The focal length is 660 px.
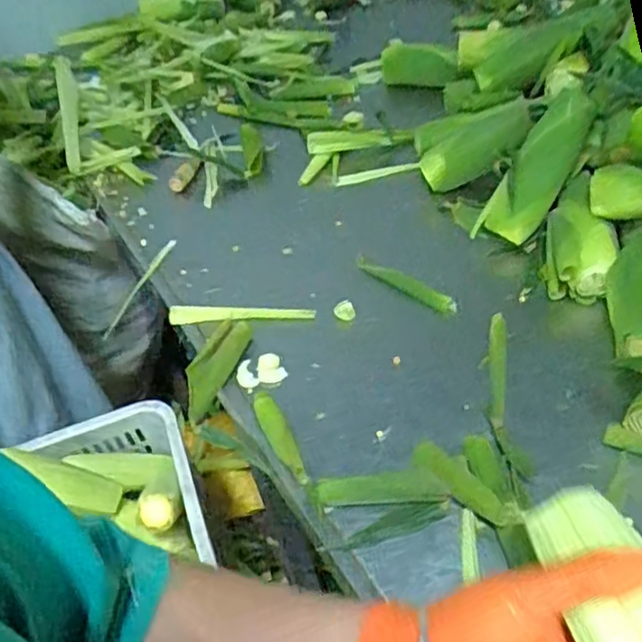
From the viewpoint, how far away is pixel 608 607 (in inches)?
13.05

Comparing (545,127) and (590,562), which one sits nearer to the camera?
(590,562)

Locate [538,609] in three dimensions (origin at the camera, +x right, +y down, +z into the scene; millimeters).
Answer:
(110, 146, 336)

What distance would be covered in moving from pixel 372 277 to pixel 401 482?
0.33 m

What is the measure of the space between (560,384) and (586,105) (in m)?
0.36

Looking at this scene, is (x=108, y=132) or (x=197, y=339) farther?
(x=108, y=132)

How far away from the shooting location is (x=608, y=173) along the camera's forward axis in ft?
2.57

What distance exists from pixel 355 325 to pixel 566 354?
248 millimetres

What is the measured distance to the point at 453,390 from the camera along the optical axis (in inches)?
28.69

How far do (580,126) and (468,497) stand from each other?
500 millimetres

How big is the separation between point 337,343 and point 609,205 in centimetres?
36.1

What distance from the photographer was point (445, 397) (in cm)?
72.2

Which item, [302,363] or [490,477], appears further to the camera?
[302,363]

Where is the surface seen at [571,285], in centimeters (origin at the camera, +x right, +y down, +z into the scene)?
(29.7, -4.2, 78.7)

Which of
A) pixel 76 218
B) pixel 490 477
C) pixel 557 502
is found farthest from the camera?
pixel 76 218

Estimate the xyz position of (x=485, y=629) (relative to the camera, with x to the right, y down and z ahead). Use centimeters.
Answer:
(8.2, 15.5, 33.3)

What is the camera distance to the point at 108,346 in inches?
54.62

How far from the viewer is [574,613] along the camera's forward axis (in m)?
0.34

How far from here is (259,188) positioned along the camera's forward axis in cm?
106.6

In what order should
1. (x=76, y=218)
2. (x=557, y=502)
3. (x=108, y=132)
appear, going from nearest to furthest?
(x=557, y=502) < (x=76, y=218) < (x=108, y=132)

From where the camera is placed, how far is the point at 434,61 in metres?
1.24

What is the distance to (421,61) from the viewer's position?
1.24m

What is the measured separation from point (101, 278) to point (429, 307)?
650 millimetres
